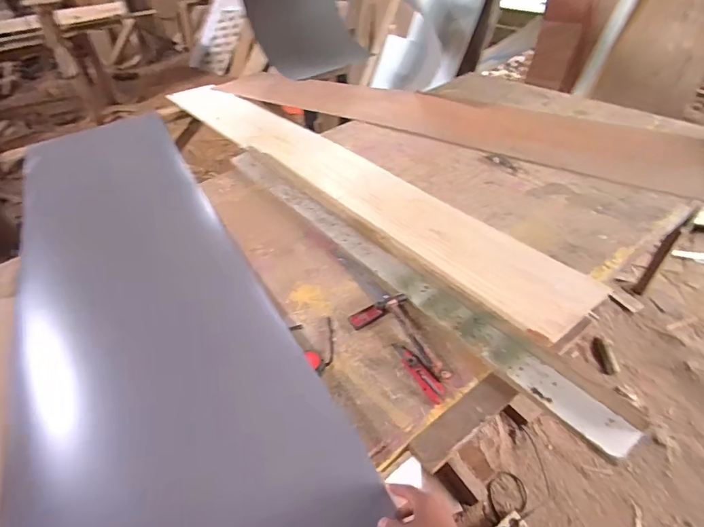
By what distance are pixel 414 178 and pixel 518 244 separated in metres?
0.47

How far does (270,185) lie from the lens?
4.972 ft

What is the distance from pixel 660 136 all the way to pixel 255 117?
182.0 cm

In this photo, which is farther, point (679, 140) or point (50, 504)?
point (679, 140)

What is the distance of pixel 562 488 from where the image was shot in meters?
1.44

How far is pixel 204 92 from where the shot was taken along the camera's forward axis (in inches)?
97.32

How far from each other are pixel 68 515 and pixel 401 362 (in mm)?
918

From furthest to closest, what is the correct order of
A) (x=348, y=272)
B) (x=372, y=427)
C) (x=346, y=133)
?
(x=346, y=133) > (x=348, y=272) > (x=372, y=427)

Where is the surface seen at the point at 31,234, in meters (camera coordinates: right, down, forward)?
(-1.117, -0.101, 1.451)

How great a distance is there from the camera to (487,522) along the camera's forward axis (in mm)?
1388

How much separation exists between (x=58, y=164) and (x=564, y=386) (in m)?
1.95

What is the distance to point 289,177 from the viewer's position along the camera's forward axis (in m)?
1.53

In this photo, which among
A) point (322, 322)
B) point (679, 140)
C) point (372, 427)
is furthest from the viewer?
point (679, 140)

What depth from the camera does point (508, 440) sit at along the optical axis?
5.111 ft

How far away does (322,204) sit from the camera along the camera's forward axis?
4.452ft

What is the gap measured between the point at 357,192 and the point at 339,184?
8.9cm

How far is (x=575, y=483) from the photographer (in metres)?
1.45

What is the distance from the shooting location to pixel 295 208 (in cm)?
135.1

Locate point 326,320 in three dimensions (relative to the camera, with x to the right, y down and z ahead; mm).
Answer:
(-61, 138, 1002)

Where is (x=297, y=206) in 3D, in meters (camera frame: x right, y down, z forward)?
(-0.176, -0.185, 1.359)

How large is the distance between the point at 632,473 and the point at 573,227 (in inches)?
36.97

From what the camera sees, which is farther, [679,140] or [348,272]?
[679,140]

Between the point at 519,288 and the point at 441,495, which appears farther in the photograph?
the point at 441,495
